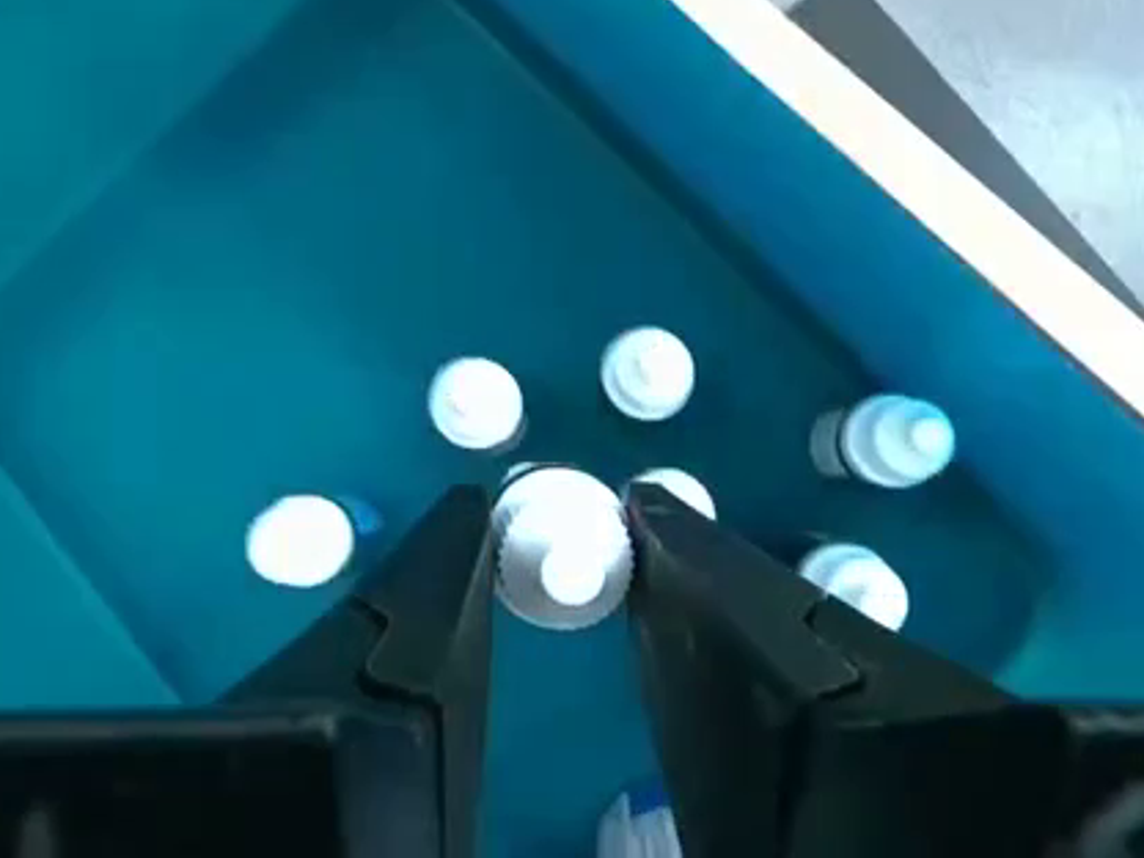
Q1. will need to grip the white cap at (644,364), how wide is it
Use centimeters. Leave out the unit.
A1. 1.8

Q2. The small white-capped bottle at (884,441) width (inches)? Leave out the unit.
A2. 0.6

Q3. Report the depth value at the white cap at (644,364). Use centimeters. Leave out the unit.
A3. 16.8

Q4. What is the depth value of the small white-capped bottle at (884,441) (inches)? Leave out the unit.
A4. 6.4

